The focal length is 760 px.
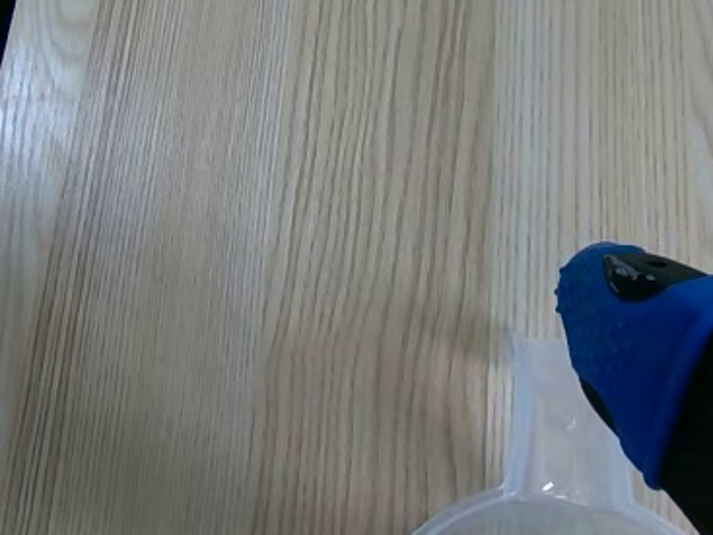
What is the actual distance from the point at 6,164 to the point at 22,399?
96mm

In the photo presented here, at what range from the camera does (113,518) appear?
0.874 feet

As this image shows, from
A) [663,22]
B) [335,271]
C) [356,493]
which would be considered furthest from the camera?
[663,22]

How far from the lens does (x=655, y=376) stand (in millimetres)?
95

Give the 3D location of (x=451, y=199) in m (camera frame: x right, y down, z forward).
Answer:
(0.037, -0.027, 0.298)

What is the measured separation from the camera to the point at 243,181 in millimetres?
301

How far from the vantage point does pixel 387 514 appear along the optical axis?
0.267 meters

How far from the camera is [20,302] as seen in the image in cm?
28.7

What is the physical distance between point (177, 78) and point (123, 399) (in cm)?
13.2

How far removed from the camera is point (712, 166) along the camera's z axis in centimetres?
30.1

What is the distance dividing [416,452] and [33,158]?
19.0 cm

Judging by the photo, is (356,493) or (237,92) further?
(237,92)

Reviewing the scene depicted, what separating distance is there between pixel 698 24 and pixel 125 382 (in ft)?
0.893

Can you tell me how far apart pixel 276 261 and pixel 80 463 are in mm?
103

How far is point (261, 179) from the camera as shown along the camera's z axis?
0.301 meters

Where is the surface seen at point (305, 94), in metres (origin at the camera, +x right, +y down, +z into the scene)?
(-0.021, -0.071, 0.310)

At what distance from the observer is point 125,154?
30.4 centimetres

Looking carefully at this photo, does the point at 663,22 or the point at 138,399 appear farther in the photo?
the point at 663,22

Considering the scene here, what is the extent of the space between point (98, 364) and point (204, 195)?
7.7 cm

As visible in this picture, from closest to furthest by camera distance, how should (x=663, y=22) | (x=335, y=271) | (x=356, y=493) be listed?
(x=356, y=493), (x=335, y=271), (x=663, y=22)

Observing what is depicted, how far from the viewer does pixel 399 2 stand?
321 mm

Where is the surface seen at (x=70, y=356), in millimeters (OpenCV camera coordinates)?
(-108, 34, 282)

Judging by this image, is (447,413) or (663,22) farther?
(663,22)
